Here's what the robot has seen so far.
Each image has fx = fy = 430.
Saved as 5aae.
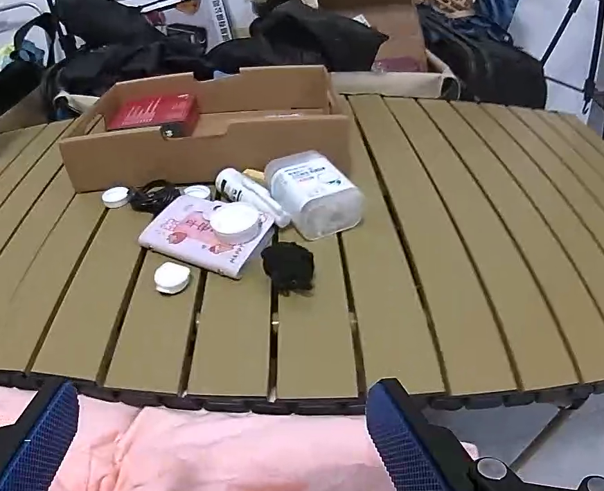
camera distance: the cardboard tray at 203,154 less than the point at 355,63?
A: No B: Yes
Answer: B
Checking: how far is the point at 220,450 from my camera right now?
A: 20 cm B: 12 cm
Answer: A
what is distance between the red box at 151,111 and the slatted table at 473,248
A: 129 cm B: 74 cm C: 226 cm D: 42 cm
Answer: D
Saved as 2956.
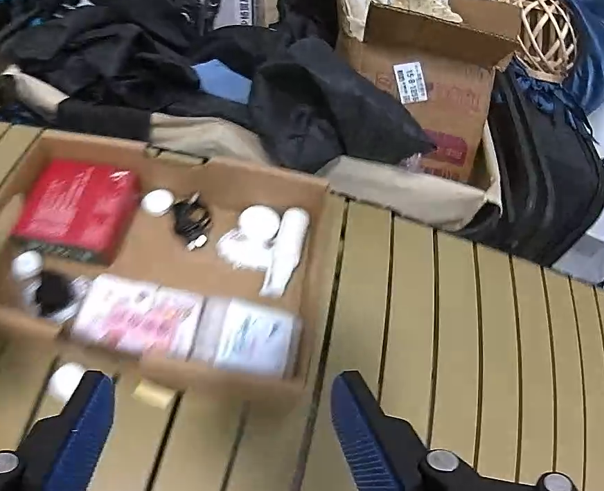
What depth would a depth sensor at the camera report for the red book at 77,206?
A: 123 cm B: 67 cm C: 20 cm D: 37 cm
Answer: D
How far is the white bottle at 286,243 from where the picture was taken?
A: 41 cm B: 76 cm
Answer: A
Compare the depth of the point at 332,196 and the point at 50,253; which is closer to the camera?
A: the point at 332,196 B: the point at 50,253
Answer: B
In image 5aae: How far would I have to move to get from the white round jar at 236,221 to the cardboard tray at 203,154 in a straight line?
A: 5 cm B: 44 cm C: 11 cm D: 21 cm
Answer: C
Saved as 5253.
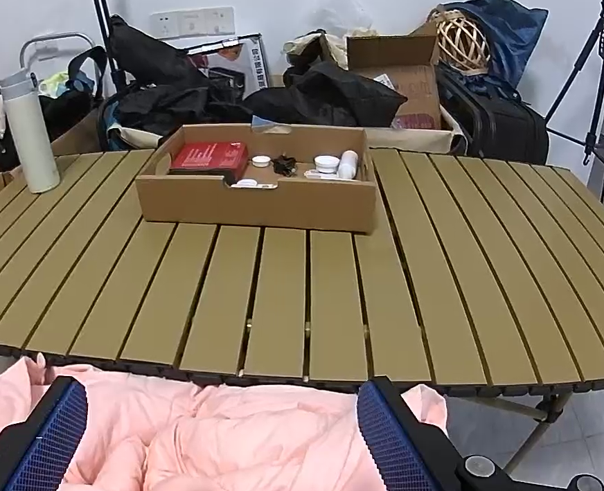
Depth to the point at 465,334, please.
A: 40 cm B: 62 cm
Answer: A
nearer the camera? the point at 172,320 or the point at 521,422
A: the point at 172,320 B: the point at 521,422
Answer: A
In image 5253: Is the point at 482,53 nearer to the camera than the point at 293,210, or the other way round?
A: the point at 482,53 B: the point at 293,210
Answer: B
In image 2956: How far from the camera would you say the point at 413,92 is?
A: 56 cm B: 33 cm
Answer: A
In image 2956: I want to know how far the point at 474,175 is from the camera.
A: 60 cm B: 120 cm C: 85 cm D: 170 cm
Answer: A
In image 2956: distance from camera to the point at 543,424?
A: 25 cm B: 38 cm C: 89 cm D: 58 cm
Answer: B
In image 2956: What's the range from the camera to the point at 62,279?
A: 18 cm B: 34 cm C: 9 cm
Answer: B
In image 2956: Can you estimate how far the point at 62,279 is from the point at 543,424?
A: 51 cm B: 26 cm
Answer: A
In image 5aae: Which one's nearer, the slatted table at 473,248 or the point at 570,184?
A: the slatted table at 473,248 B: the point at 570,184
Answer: A
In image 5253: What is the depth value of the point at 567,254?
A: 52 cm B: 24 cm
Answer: A
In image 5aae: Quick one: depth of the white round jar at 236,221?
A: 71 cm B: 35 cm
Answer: B
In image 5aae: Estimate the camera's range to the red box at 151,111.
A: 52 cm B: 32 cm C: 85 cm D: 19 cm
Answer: A
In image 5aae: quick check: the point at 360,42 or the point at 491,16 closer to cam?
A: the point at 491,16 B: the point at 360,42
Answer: B
